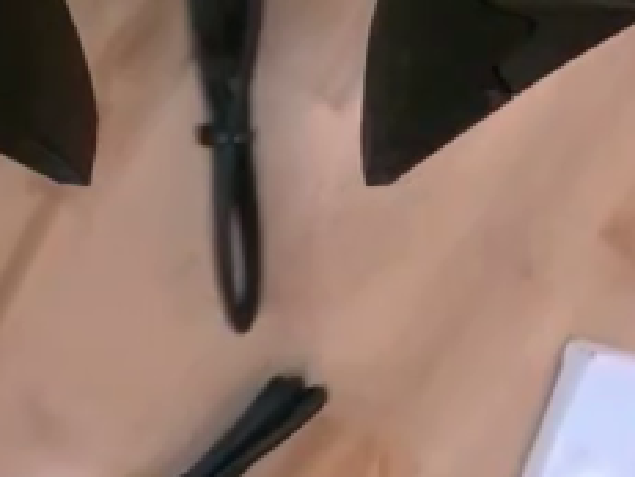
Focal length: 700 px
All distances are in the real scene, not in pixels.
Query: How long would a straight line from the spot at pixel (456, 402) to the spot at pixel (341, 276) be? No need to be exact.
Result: About 2 inches
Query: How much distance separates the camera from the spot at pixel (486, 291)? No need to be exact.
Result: About 9 inches
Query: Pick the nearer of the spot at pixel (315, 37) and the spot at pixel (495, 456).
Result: The spot at pixel (315, 37)
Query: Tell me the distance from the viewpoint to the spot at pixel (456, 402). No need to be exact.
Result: About 9 inches
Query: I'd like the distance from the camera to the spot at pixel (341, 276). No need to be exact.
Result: About 8 inches
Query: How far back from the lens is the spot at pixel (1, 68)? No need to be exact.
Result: About 3 inches
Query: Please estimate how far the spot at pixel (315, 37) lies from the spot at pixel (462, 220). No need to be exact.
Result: About 3 inches
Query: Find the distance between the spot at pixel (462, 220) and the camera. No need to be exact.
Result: About 8 inches
